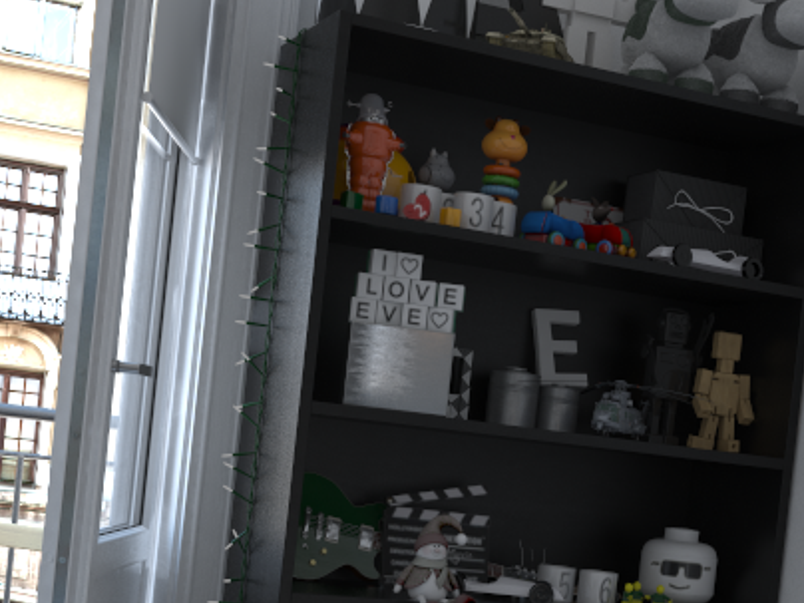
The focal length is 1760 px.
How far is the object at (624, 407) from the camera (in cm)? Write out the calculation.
Edges: (539, 390), (691, 405)
True span ≈ 27.2 cm
Span in the image = √((691 − 539)² + (405 − 390)²) = 153 px
Depth = focal length × true span ÷ span in the image = 1760 × 27.2 ÷ 153 = 312.9 cm
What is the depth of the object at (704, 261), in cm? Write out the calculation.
Edges: (652, 250), (762, 267)
True span ≈ 19.8 cm
Span in the image = √((762 − 652)² + (267 − 250)²) = 111 px
Depth = focal length × true span ÷ span in the image = 1760 × 19.8 ÷ 111 = 313.9 cm
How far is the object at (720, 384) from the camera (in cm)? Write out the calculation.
Edges: (731, 332), (720, 451)
True span ≈ 22.0 cm
Span in the image = √((731 − 720)² + (451 − 332)²) = 120 px
Depth = focal length × true span ÷ span in the image = 1760 × 22.0 ÷ 120 = 322.7 cm
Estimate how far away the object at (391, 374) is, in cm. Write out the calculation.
Edges: (347, 362), (450, 374)
True span ≈ 17.2 cm
Span in the image = √((450 − 347)² + (374 − 362)²) = 104 px
Depth = focal length × true span ÷ span in the image = 1760 × 17.2 ÷ 104 = 291.1 cm
